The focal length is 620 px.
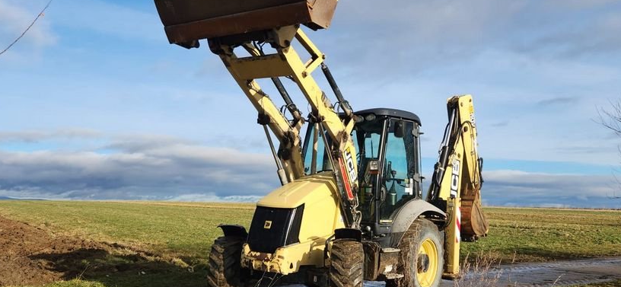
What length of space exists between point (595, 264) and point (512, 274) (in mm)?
3743

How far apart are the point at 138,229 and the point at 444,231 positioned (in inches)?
786

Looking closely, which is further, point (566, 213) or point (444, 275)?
point (566, 213)

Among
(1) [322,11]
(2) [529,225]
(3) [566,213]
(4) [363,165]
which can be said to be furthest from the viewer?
(3) [566,213]

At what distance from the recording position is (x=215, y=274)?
877cm

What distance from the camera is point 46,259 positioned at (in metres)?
14.1

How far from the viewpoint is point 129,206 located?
65.8 m

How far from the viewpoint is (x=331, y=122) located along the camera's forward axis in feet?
28.9

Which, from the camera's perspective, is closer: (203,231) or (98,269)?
(98,269)

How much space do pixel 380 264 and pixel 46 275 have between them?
7071 millimetres

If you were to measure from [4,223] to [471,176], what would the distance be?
26.8m

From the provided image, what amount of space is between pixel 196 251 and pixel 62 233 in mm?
10771

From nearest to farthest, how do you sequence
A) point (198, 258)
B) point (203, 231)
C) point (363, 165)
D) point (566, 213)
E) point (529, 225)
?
point (363, 165) → point (198, 258) → point (203, 231) → point (529, 225) → point (566, 213)

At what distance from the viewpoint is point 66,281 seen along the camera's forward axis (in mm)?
11396

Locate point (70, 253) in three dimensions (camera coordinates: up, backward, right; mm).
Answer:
(-2757, -15440, -6041)

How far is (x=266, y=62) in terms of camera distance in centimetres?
829

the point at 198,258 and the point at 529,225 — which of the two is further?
the point at 529,225

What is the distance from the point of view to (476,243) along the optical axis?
64.6 ft

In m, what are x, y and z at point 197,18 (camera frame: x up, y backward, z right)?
(1.61, -7.95, -1.46)

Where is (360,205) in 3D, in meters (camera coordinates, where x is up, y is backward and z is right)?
(-0.95, -9.48, 0.77)

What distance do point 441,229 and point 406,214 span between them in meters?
1.63

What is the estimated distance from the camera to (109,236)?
23943 mm

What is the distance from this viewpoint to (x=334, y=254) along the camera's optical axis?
802cm
